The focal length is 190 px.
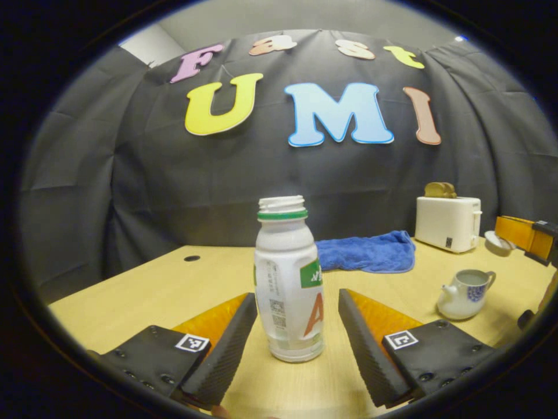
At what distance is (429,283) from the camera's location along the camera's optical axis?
236mm

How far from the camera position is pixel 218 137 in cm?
61.0

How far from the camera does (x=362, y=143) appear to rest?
1.820 feet

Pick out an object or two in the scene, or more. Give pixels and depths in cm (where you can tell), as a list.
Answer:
- bench (152,285): 34.0 cm
- bottle (288,280): 12.9 cm
- teapot (465,294)
- toaster (449,222): 35.0 cm
- blue towel (368,251): 42.0 cm

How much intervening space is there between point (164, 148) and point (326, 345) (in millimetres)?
867

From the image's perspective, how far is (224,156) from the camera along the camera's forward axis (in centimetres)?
61.4

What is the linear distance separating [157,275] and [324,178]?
0.605 meters

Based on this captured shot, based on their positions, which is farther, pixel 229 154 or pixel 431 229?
pixel 229 154

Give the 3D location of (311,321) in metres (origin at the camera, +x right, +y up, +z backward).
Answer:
(0.026, -0.112, -0.134)

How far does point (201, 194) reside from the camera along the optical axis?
63.6cm

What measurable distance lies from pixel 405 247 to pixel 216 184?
63.5 centimetres

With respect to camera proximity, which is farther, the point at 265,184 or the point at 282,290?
the point at 265,184

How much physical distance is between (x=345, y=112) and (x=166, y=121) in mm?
748

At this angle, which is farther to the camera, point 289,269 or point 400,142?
point 400,142

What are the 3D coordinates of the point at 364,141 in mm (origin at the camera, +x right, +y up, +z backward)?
(288, 269, -550)

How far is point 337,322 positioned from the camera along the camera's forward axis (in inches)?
8.35

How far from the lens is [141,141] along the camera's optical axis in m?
0.653

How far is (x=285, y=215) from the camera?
5.26 inches
